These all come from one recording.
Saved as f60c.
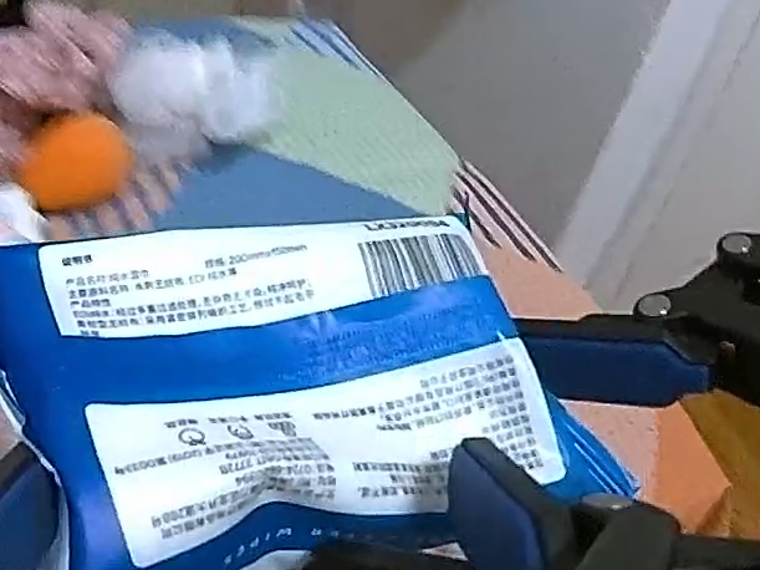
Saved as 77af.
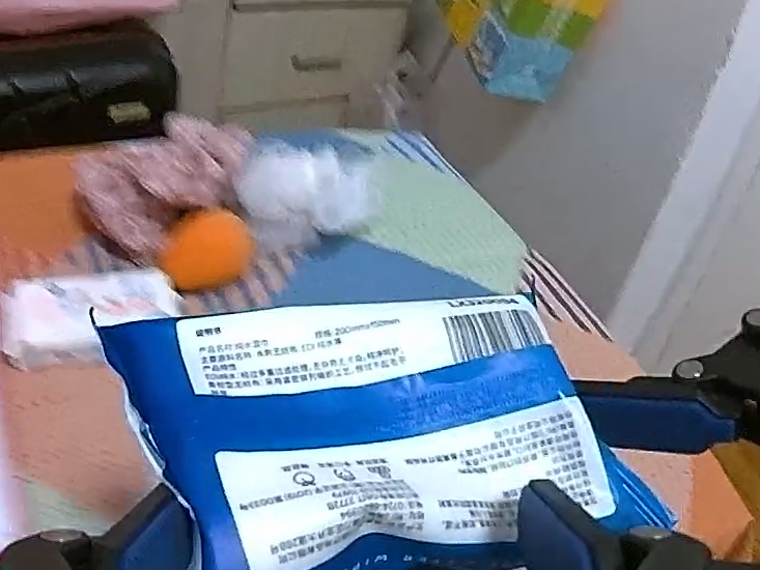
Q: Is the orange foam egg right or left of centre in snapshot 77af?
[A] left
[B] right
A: A
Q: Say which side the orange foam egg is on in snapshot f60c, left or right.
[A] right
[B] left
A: B
